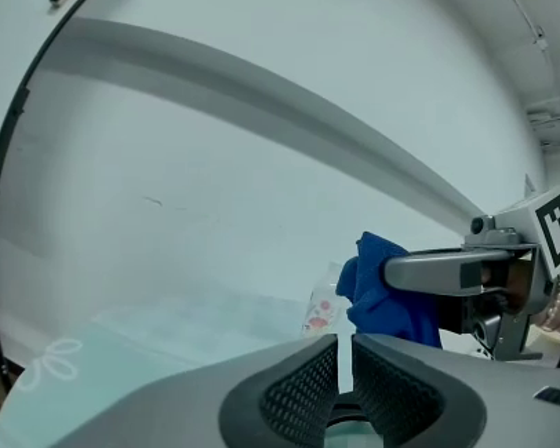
Need depth of pixel (408,105) from the camera. Give it in cm. Tell me briefly.
=> The estimated depth of pixel (408,105) from the camera is 71.6 cm.
distance from camera to pixel (397,290)? Give it in cm. Tell me briefly.
=> From the viewpoint of this photo, pixel (397,290) is 13.4 cm away.
Estimate how far pixel (408,105) lies from pixel (152,239) in the physical scene. Give it in cm. Tell me briefly.
=> distance from pixel (152,239) to pixel (408,105) is roughly 112.5 cm
